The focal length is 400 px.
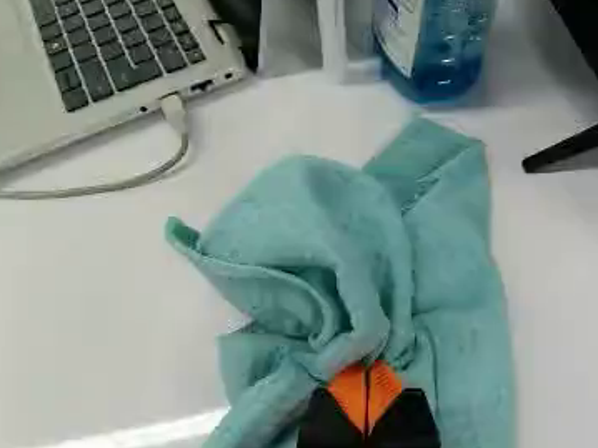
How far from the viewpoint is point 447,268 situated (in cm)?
19.4

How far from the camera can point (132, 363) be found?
227mm

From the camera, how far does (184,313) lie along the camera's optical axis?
239 mm

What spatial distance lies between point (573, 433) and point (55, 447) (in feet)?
0.885

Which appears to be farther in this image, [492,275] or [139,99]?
[139,99]

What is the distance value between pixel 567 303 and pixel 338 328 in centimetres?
15.1

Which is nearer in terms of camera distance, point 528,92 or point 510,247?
point 510,247

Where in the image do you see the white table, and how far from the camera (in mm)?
[34, 345], 241 mm

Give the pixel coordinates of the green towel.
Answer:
[457, 285]

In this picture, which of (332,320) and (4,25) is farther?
(4,25)

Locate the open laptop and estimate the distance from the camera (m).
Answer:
[117,10], 0.371 m

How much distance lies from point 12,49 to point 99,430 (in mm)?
302

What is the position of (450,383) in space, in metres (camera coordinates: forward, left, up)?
(0.172, -0.072, -0.076)

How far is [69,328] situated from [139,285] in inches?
1.75

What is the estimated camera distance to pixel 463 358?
6.97 inches

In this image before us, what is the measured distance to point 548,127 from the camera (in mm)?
277

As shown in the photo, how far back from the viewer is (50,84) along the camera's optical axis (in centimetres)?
33.9

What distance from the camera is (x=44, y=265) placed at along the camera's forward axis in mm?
270

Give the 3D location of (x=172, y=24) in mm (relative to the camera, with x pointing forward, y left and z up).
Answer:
(355, 91, 146)

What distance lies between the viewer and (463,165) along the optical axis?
0.237 m
